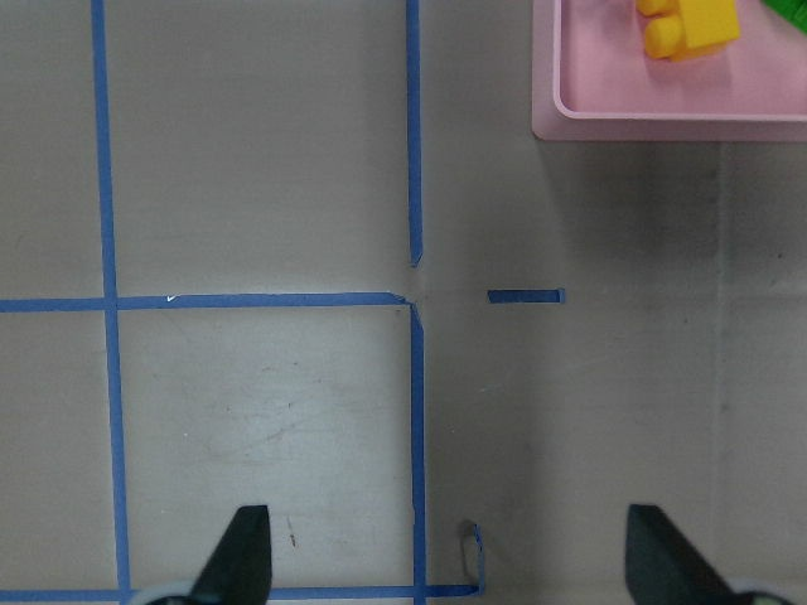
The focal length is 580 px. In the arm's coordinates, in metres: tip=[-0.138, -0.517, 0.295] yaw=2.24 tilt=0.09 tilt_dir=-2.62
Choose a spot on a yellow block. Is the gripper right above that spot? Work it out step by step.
Yellow block: pixel (687, 28)
Spot straight below the gripper: (421, 369)
Error right in the image ≈ 0.192 m
Error up in the image ≈ 0.242 m
Image right, in the arm's axes = (cos(yaw), sin(yaw)) = (cos(2.24), sin(2.24)) = (-0.620, 0.784)
Image up, in the arm's axes = (-sin(yaw), cos(yaw)) = (-0.784, -0.620)
Move = error right · image right + error up · image up = 0.192 · (-0.620, 0.784) + 0.242 · (-0.784, -0.620) = (-0.309, 0.000) m
New position = tip + move = (-0.138, -0.517) + (-0.309, 0.000) = (-0.447, -0.517) m
Length of the move = √((-0.309)² + 0.000²) = 0.309 m
Lined up (within 0.02 m)? 0.309 ≥ 0.02, so no
